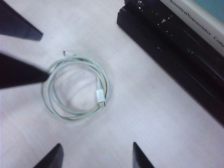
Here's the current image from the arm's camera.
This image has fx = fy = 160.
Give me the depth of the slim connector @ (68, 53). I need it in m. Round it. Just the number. 0.23
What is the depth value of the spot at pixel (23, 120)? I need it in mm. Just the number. 211
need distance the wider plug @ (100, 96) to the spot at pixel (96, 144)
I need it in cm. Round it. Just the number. 6
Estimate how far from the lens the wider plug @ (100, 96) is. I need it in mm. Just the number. 210
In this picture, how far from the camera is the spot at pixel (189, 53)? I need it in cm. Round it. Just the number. 18
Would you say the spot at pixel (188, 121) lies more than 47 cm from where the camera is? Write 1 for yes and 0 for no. 0
